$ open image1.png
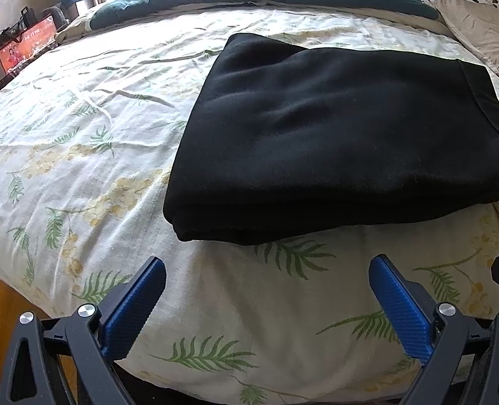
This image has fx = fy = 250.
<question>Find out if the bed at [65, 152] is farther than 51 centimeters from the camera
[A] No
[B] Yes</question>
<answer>[A]</answer>
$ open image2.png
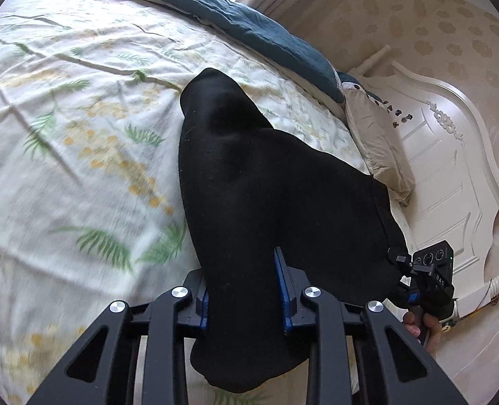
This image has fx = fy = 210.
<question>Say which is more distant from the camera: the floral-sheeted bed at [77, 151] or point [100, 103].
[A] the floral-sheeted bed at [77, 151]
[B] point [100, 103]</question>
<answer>[B]</answer>
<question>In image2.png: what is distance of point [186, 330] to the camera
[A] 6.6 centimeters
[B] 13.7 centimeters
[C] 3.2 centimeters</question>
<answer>[A]</answer>
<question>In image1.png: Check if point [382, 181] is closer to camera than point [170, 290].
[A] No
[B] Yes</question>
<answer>[B]</answer>
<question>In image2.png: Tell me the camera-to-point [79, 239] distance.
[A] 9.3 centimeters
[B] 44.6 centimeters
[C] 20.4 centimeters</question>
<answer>[A]</answer>
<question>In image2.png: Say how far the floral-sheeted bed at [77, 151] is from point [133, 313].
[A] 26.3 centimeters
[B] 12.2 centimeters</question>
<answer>[B]</answer>
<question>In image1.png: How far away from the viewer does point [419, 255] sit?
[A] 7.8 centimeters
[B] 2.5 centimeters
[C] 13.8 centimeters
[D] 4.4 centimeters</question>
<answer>[C]</answer>
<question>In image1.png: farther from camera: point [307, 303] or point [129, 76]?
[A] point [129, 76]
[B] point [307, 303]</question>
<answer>[A]</answer>
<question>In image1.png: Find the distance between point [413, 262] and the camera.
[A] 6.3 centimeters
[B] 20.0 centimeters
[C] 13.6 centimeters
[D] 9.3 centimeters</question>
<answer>[C]</answer>
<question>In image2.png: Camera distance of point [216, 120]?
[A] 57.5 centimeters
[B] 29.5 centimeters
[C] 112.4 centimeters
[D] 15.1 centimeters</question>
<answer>[D]</answer>
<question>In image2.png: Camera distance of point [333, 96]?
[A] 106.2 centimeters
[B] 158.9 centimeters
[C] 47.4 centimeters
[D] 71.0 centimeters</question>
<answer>[D]</answer>
